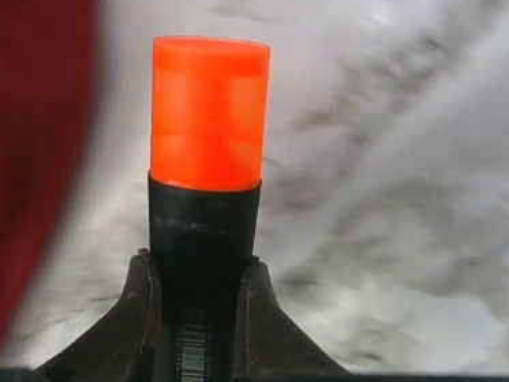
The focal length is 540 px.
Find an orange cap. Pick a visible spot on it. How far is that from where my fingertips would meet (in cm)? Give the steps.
Where the fingertips would meet: at (212, 274), depth ≈ 14.9 cm
Orange cap: at (209, 81), depth ≈ 11.3 cm
Ahead = object depth - fingertip depth = 11.3 - 14.9 = -3.6 cm
Right of the fingertips ≈ 0.1 cm
Down from the fingertips ≈ -4.6 cm
Total distance = √(ahead² + right² + down²) = √((-3.6)² + 0.1² + (-4.6)²) = 5.8 cm
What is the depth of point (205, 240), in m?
0.128
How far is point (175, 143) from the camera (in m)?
0.121
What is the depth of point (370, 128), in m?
0.186
